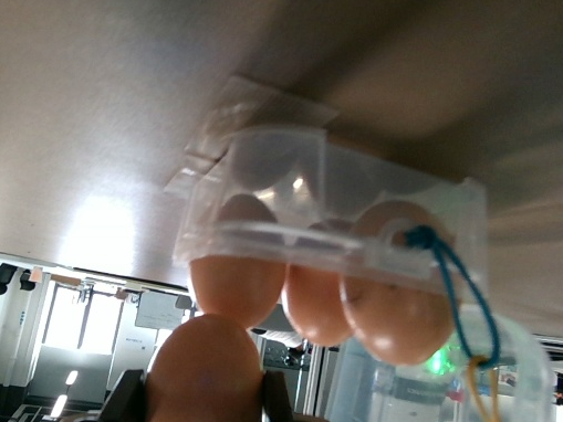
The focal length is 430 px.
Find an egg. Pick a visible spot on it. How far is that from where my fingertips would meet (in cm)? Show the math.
Where the fingertips would meet: pixel (205, 393), depth ≈ 16.4 cm
Egg: pixel (205, 375), depth ≈ 13.4 cm
Ahead = object depth - fingertip depth = 13.4 - 16.4 = -3.0 cm
Right of the fingertips ≈ 0.2 cm
Down from the fingertips ≈ -1.7 cm
Total distance = √(ahead² + right² + down²) = √((-3.0)² + 0.2² + (-1.7)²) = 3.5 cm
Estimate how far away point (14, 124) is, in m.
0.17
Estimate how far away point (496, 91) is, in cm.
9.3
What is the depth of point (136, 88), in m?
0.12
